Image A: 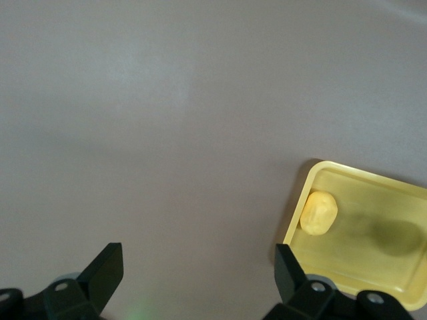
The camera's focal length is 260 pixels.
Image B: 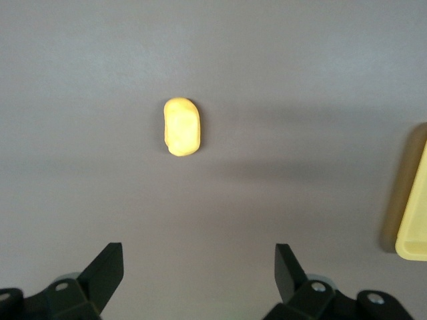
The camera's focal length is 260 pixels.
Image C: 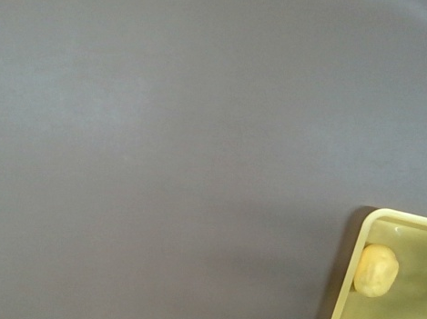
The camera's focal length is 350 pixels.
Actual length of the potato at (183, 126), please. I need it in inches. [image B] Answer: 3.5 inches
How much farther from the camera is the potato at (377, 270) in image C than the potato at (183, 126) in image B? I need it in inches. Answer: 8.1 inches
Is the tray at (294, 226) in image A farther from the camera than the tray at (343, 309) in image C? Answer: no
